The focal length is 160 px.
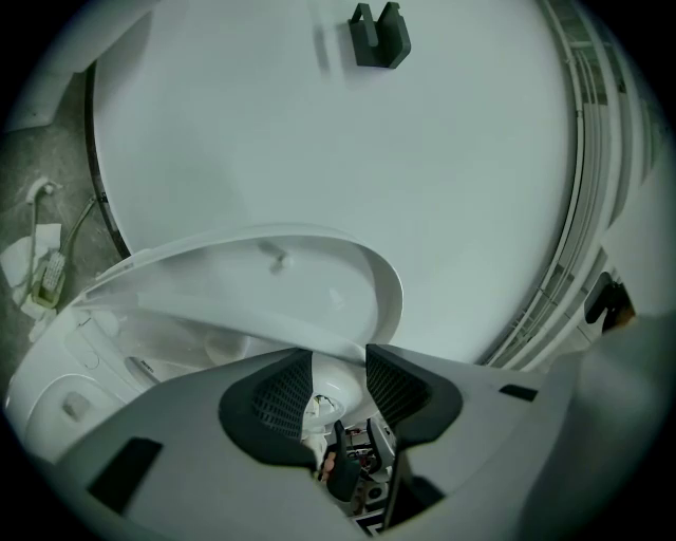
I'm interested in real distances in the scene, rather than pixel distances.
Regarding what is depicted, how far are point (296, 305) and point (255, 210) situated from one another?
0.494ft

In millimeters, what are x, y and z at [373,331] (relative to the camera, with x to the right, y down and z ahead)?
(74, 124, 308)

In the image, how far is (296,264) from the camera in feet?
0.677

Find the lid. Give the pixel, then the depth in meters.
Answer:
(263, 279), 0.202 meters

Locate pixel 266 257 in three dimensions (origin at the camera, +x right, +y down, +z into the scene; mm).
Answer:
(-88, -16, 191)

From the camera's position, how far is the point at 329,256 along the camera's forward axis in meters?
0.214

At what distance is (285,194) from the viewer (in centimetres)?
20.4

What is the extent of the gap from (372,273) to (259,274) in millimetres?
165

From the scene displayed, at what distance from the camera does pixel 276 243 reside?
18.5 centimetres

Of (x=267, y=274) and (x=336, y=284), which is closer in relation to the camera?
(x=267, y=274)

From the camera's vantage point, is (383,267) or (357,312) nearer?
(383,267)

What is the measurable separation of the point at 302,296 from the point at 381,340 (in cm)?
19.1

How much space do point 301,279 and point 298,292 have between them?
21 millimetres

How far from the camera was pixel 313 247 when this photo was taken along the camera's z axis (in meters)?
0.200

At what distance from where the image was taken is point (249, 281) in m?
0.198

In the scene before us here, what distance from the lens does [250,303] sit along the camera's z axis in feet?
0.696

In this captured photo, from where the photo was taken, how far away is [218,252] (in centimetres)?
16.8
